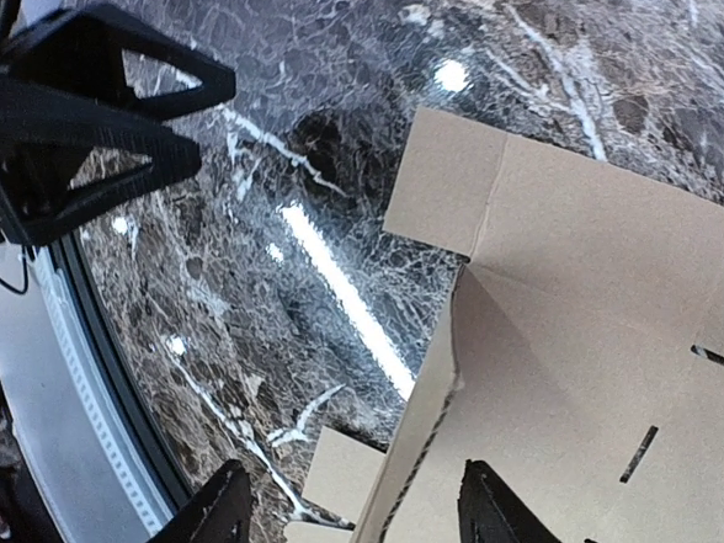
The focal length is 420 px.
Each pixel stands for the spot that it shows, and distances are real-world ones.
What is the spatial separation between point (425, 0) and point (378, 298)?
0.150m

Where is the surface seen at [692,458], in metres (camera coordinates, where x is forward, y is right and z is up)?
(0.133, 0.145, -0.082)

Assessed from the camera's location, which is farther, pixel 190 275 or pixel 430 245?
pixel 190 275

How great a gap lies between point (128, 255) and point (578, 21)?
1.095ft

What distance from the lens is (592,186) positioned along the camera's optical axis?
0.152 metres

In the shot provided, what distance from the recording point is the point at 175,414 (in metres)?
0.286

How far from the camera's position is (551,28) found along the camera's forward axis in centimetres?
15.2

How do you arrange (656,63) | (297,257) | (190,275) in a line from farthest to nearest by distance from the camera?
(190,275) > (297,257) > (656,63)

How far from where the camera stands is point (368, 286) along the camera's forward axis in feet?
0.666

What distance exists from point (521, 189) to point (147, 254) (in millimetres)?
258

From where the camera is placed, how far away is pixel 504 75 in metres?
0.165

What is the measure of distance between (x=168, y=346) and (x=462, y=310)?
0.214m

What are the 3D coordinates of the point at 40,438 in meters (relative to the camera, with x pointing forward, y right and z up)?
(0.468, -0.479, -0.251)

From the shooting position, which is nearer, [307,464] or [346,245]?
[346,245]

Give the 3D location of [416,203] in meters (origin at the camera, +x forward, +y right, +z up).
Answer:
(0.187, 0.025, 0.030)

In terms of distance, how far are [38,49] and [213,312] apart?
183mm

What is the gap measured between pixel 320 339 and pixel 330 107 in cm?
12.0

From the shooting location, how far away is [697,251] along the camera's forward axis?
0.133 meters

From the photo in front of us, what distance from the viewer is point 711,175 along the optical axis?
0.417ft

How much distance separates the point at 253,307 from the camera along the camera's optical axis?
0.784 feet

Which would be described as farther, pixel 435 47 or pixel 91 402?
pixel 91 402

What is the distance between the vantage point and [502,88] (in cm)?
16.6

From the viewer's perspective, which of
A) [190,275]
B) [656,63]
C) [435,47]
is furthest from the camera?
[190,275]
